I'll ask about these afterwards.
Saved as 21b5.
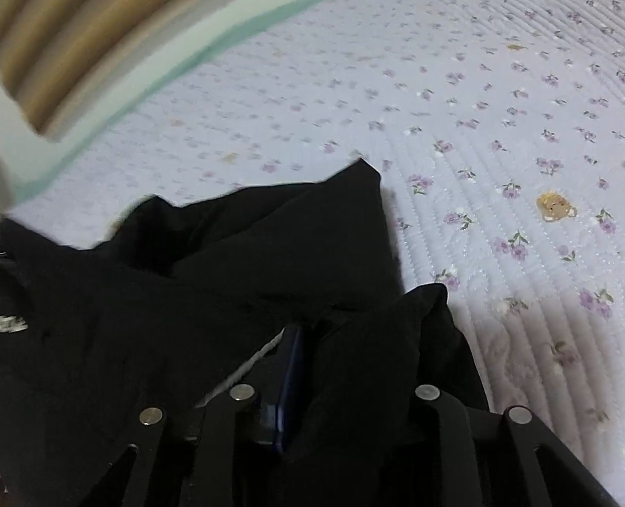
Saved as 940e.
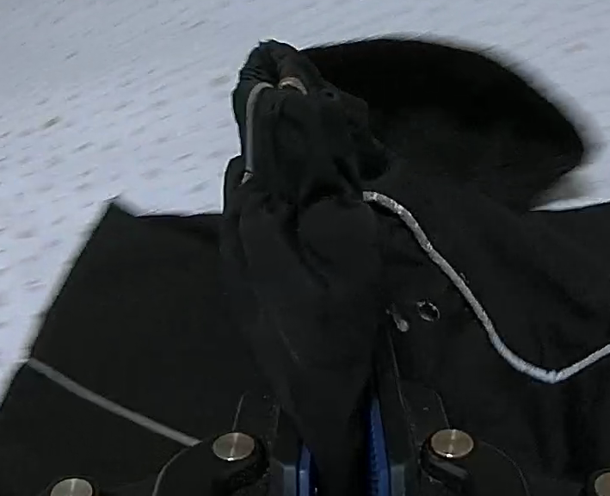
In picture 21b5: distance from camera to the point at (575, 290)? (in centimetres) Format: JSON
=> {"estimate_cm": 10.9}
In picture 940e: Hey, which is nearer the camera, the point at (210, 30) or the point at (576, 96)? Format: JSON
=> {"estimate": "point at (576, 96)"}
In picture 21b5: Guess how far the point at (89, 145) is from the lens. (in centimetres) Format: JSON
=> {"estimate_cm": 72.1}
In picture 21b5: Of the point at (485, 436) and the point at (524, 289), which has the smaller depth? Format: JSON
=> {"estimate": "point at (485, 436)"}
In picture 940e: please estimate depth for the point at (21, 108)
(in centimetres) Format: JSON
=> {"estimate_cm": 59.5}
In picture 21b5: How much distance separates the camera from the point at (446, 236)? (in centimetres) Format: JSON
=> {"estimate_cm": 16.1}
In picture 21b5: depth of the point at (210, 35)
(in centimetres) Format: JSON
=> {"estimate_cm": 62.0}
